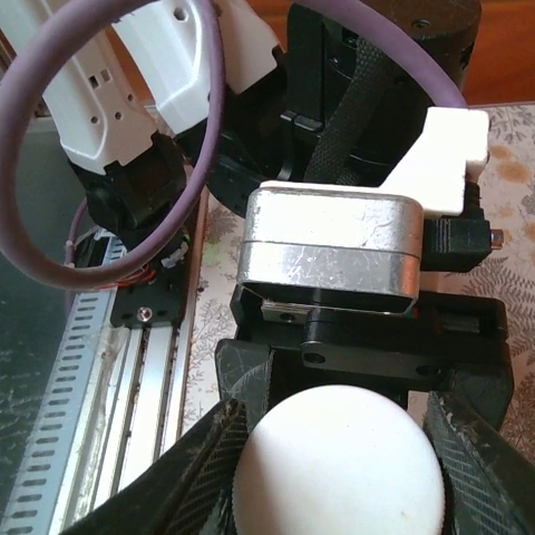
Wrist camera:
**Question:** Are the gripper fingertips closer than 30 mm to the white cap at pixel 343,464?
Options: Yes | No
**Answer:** Yes

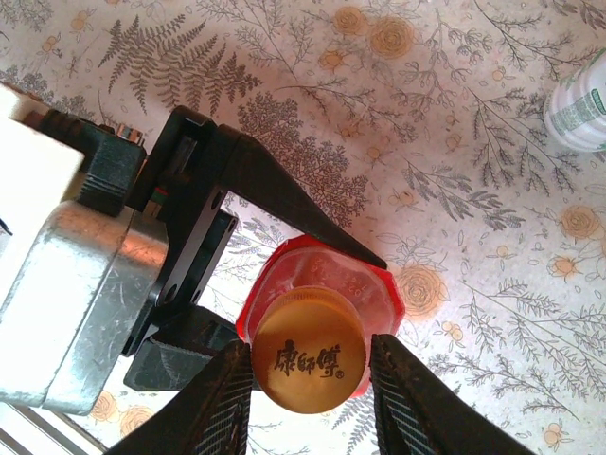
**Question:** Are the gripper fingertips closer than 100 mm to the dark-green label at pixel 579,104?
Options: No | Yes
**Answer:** No

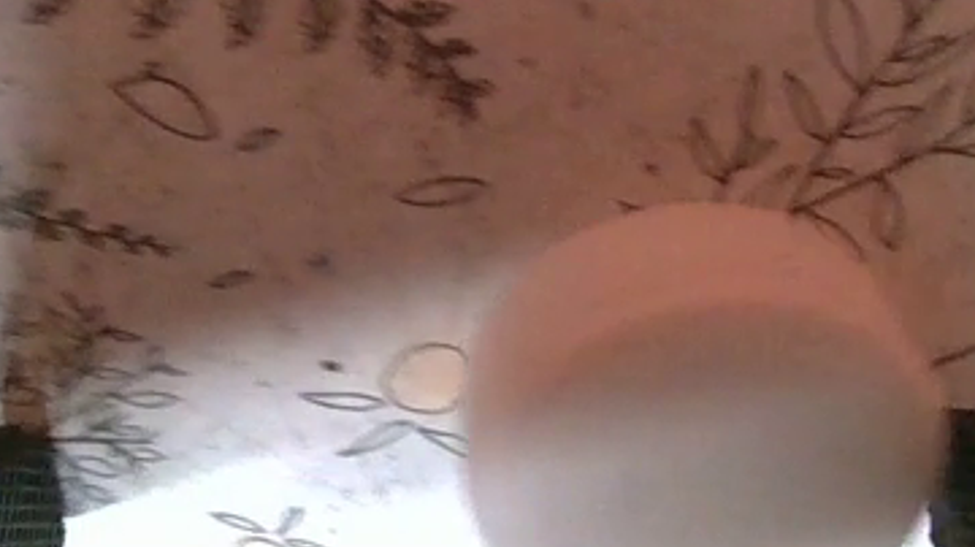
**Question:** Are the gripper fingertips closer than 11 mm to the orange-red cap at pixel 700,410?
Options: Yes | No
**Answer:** No

